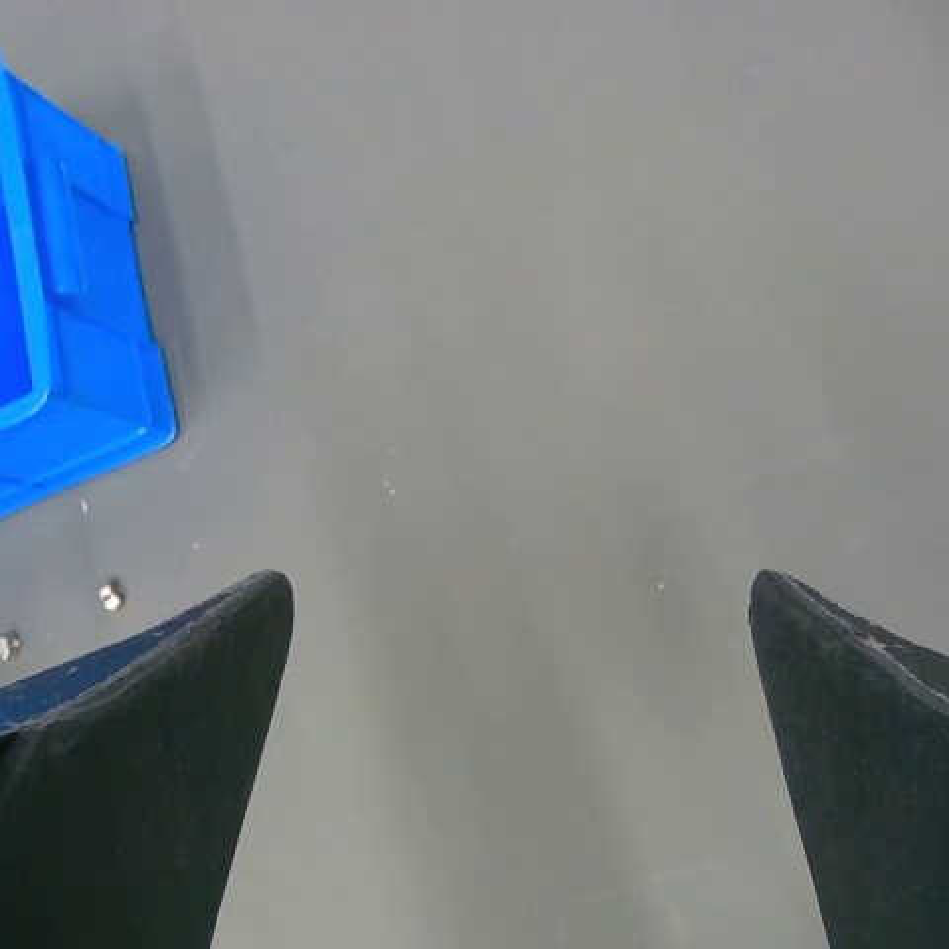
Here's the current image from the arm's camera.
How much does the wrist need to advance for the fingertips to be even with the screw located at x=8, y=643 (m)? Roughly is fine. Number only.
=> 0.12
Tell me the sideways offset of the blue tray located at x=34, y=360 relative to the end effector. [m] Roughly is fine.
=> 0.21 to the left
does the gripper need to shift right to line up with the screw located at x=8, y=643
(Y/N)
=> N
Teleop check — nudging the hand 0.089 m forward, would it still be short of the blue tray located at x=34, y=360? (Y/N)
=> Y
